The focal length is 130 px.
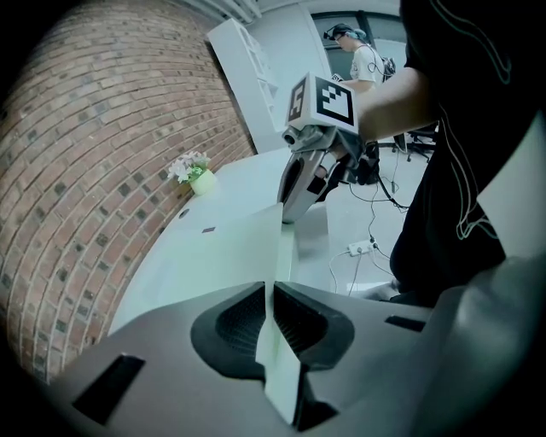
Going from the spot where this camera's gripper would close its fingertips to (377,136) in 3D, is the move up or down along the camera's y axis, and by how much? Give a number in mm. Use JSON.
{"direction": "up", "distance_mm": 173}

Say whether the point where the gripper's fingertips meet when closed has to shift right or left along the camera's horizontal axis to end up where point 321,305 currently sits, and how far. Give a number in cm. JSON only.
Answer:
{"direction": "right", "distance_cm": 2.2}

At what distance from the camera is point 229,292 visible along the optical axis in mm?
87

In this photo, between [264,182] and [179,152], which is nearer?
[264,182]

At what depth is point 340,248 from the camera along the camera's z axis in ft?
2.849

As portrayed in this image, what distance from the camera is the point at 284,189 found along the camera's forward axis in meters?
0.193

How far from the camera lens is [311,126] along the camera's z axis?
0.428 feet

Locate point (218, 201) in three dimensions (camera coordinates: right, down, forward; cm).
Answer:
(-19.0, -6.2, 45.8)

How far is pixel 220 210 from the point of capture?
0.412 metres

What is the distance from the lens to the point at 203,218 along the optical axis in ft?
1.363

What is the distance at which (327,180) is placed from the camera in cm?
15.0

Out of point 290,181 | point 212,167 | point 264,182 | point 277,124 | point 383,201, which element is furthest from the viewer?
point 277,124

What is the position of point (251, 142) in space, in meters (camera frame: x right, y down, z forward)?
(-0.205, -0.826, 1.267)

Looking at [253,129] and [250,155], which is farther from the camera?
[250,155]

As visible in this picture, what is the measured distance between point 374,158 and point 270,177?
0.341m

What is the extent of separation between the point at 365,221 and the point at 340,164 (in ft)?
3.458

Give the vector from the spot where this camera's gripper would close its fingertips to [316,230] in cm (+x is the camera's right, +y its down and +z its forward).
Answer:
(8.2, -3.1, 13.0)

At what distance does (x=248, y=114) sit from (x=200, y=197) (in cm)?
98.9

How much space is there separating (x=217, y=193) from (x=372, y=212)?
121.5cm

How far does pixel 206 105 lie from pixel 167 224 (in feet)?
2.806

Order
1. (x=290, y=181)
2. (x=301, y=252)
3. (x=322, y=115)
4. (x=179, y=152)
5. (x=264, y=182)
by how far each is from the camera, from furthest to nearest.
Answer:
(x=179, y=152)
(x=264, y=182)
(x=301, y=252)
(x=290, y=181)
(x=322, y=115)

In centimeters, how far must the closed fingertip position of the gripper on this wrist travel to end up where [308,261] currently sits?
11.0

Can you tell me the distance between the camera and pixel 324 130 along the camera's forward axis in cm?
12.4

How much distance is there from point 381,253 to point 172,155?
139.8 cm

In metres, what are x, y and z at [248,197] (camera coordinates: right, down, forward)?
(-0.069, -0.067, 0.408)

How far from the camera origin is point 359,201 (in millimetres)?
1101

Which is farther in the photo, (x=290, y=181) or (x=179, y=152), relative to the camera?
(x=179, y=152)
